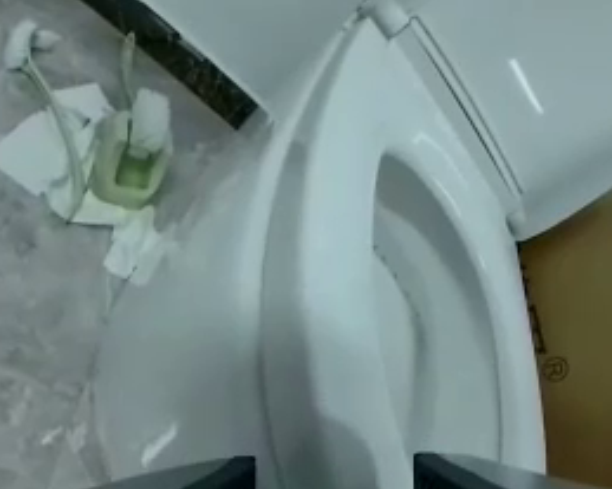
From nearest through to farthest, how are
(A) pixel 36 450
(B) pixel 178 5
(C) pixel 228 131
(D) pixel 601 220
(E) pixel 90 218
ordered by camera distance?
(A) pixel 36 450, (D) pixel 601 220, (E) pixel 90 218, (B) pixel 178 5, (C) pixel 228 131

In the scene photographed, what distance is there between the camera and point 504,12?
369 millimetres

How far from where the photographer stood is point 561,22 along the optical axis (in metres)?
0.359

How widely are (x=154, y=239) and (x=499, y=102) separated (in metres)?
0.582

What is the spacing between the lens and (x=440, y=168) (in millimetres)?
367

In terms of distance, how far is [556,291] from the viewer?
43.3 centimetres

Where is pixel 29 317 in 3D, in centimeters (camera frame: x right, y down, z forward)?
(-39.7, 9.4, 44.0)

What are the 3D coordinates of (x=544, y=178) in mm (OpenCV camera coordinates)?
(359, -109, 477)

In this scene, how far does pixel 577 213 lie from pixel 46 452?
85.3 cm

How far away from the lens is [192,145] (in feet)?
2.588

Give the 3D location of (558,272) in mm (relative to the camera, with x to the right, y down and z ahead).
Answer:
(365, 34, 446)

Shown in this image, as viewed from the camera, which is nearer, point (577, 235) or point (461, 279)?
point (461, 279)

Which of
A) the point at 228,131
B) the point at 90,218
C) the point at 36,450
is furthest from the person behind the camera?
the point at 228,131

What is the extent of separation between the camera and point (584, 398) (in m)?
0.329

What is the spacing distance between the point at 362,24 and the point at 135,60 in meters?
0.647

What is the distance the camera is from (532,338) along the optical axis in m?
0.418

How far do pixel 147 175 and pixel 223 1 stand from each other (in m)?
0.417

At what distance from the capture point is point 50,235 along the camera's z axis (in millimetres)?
502

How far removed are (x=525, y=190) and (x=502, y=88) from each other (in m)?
0.162

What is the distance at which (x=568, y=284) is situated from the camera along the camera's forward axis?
42.7 cm

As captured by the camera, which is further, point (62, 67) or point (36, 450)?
point (62, 67)

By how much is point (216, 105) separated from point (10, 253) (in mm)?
584
